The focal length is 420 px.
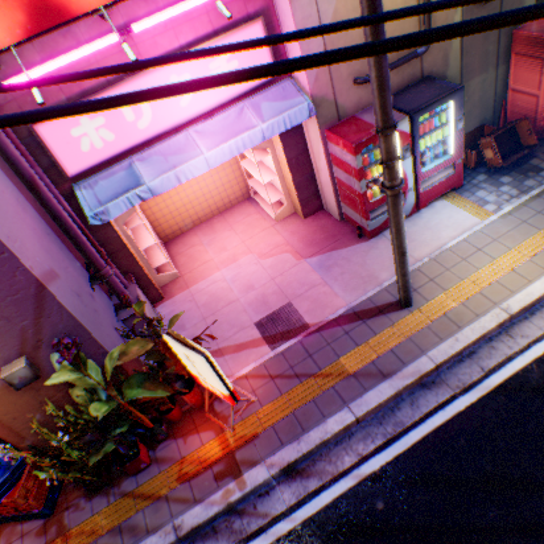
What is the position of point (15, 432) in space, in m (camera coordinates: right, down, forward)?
(-3.69, 2.31, 6.17)

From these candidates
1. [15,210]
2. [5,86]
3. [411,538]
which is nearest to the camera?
[5,86]

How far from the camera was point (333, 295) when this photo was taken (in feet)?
24.6

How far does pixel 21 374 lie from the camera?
16.9 feet

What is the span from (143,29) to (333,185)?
417 centimetres

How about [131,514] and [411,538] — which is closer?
[411,538]

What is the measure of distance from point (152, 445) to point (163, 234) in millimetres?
5074

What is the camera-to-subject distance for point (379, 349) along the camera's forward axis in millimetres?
6452

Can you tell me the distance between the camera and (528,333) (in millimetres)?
6143

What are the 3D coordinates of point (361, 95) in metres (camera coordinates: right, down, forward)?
(1.58, -3.12, 7.42)

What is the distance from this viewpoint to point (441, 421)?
566 cm

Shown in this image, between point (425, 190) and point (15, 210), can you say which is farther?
point (425, 190)

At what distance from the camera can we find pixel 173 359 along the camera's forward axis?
6.37m

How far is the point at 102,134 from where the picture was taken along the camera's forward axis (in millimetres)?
6332

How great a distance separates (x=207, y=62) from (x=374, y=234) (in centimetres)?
420

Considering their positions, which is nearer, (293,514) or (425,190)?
(293,514)

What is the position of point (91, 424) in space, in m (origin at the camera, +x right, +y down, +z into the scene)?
(-2.50, 2.11, 5.93)

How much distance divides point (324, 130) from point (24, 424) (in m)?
6.50

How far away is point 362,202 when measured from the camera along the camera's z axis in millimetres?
7569

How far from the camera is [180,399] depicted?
689 centimetres

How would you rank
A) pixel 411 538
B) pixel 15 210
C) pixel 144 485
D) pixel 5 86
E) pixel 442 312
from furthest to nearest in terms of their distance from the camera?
pixel 442 312 > pixel 144 485 > pixel 15 210 > pixel 411 538 > pixel 5 86

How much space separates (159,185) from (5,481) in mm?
4593

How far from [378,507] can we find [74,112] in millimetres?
5462
